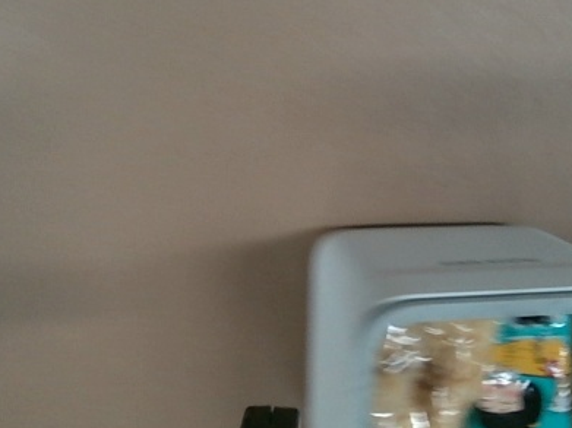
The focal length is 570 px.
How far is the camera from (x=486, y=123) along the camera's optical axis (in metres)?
0.310

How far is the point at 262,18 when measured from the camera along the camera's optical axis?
28.5 centimetres

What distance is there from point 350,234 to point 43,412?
8.12 inches

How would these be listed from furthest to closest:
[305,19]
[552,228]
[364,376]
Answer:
[552,228] → [305,19] → [364,376]

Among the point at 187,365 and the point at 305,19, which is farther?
the point at 187,365

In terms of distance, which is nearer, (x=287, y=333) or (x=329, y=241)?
(x=329, y=241)

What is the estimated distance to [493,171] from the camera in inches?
12.49

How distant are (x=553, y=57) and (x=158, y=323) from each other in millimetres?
261

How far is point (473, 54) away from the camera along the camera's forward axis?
0.300 meters

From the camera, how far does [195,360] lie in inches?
12.92

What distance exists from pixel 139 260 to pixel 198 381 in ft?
0.270

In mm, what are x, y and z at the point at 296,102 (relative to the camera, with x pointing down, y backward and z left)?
(-57, -297, -6)

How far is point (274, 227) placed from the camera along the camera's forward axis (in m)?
0.312

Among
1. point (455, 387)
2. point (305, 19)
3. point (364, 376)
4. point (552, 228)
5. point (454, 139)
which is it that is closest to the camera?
point (364, 376)

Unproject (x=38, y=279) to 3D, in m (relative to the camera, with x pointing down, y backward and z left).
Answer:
(0.036, -0.306, 0.132)

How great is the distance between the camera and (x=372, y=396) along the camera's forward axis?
0.712ft

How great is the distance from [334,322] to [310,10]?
0.502 feet

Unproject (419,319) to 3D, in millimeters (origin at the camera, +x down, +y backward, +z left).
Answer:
(39, -208, -50)

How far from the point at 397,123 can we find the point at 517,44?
0.247 ft

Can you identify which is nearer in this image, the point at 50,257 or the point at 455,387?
the point at 455,387

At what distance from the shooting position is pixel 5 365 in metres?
0.317

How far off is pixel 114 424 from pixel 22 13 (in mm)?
228

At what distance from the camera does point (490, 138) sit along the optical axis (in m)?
0.312
